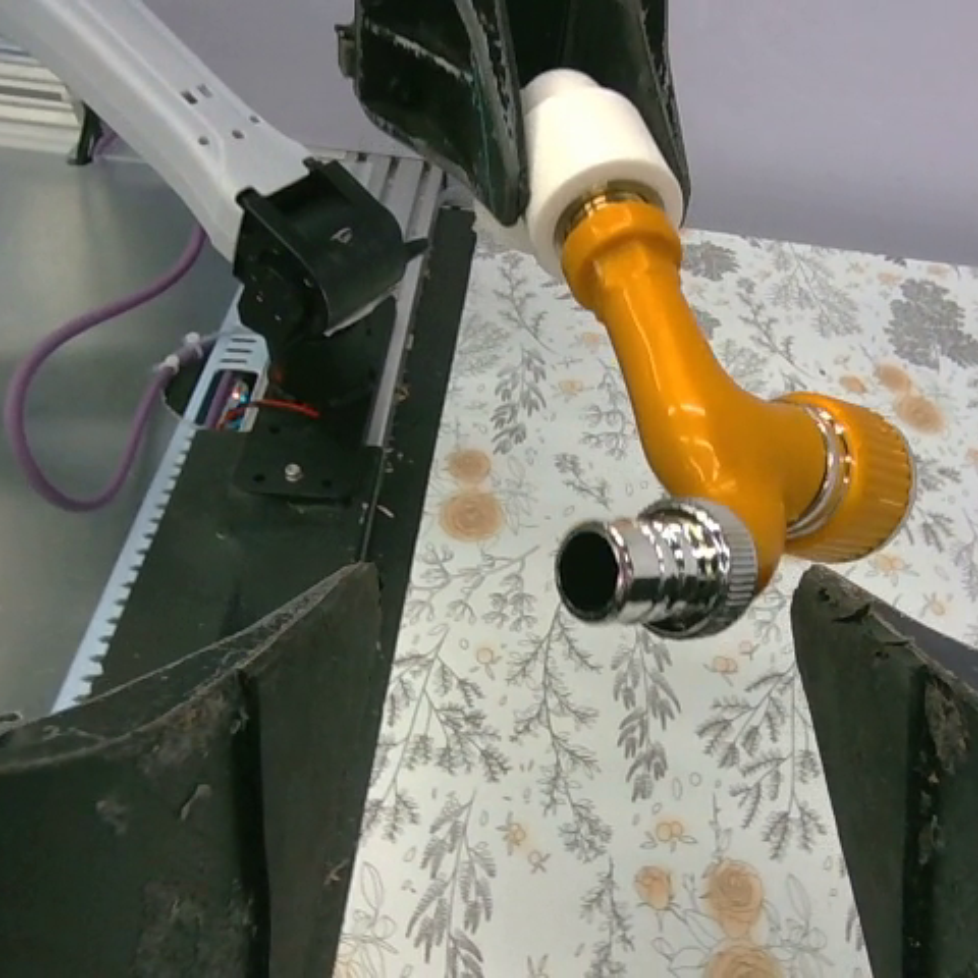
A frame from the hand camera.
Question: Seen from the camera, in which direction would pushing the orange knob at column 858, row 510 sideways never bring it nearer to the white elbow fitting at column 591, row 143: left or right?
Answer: right

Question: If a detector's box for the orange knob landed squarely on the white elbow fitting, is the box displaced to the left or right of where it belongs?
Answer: left

